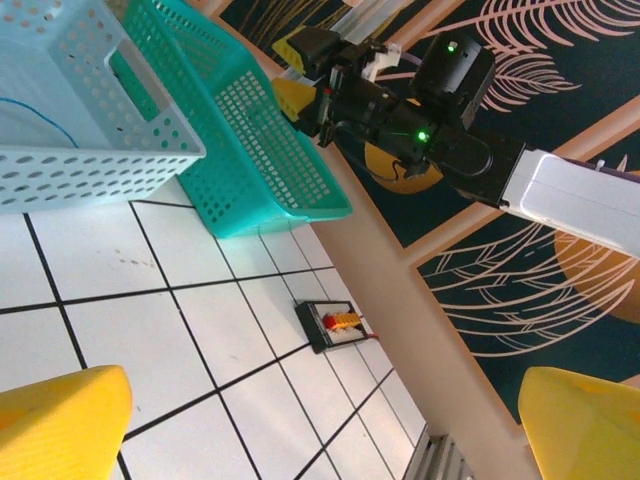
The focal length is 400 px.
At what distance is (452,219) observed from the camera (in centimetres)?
70.2

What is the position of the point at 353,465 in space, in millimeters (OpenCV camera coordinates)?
(38, 242, 425)

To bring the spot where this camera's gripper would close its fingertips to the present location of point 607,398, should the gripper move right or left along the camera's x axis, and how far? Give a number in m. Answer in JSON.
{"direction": "right", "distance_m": 0.053}

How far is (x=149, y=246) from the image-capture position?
369 mm

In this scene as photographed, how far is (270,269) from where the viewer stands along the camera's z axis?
1.727 ft

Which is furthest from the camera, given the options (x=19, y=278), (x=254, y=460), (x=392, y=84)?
(x=392, y=84)

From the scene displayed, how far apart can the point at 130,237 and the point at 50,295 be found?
100 millimetres

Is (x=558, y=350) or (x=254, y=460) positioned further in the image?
(x=558, y=350)

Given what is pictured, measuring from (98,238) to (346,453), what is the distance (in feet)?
1.086

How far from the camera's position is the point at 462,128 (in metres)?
0.376

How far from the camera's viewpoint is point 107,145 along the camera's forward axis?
39.7cm

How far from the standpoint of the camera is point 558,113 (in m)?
0.633

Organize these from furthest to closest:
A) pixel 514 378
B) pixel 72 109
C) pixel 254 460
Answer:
pixel 514 378 → pixel 72 109 → pixel 254 460

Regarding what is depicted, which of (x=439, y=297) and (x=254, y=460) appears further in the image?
(x=439, y=297)

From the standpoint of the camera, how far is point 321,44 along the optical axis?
1.295 ft

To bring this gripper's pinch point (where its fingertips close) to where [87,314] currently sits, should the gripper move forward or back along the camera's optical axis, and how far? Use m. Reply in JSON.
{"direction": "forward", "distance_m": 0.186}

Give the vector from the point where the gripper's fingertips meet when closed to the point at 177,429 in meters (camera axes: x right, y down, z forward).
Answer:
(-0.103, 0.102, 0.191)

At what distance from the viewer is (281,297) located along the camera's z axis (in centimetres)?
50.7

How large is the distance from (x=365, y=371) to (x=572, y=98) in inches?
21.21

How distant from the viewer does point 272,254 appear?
55.3 centimetres

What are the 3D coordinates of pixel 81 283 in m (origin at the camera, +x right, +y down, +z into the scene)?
(-0.175, 0.031, 0.290)

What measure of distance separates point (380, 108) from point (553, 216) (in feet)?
0.614

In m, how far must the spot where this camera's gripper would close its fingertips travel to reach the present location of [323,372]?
0.410

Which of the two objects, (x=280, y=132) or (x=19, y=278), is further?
(x=280, y=132)

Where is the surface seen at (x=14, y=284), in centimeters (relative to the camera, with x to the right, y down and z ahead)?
(-19.5, 2.7, 25.2)

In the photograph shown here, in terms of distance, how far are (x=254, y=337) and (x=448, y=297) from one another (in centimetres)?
41.2

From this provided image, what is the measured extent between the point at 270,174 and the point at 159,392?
1.396 feet
